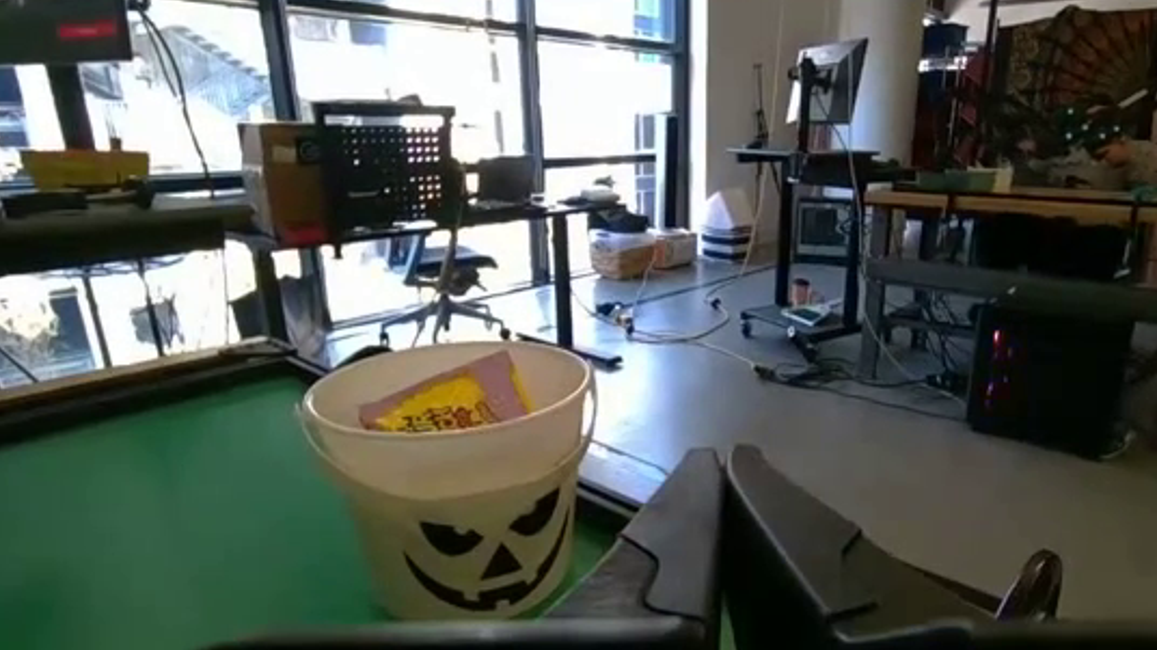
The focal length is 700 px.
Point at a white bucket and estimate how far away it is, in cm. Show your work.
Position in the image: (475, 517)
Edges: (333, 479), (577, 479)
Apparent size = 577 − 333 = 244 px
Actual size ≈ 11.9 cm
Distance from the camera = focal length × actual size / apparent size = 700 × 11.9 / 244 = 34.1 cm
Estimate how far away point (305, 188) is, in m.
2.191
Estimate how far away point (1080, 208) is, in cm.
236.0
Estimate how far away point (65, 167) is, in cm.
105.4
